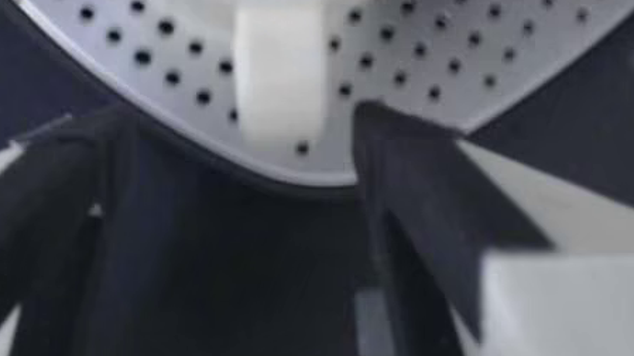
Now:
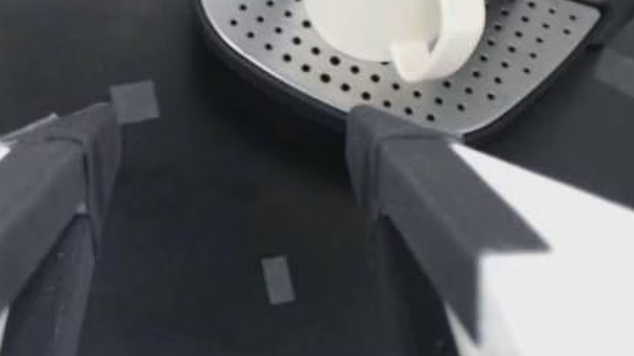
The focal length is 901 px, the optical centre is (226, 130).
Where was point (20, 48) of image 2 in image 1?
out of view
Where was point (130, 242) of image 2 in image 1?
out of view
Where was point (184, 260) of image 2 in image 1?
out of view
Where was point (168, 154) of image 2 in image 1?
out of view
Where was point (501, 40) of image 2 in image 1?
[464, 20]
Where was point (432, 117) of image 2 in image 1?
[310, 145]
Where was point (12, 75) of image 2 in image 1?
out of view
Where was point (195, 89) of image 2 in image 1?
out of view
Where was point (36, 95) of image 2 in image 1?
out of view
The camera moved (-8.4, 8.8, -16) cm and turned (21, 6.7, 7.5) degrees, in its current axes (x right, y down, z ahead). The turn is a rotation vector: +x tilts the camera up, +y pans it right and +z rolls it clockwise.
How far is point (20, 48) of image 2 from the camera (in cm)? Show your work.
Same point in image 1: out of view, so can't triangulate
Depth: about 40.3 cm
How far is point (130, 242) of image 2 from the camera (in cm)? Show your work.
Same point in image 1: out of view, so can't triangulate
Depth: about 36.7 cm
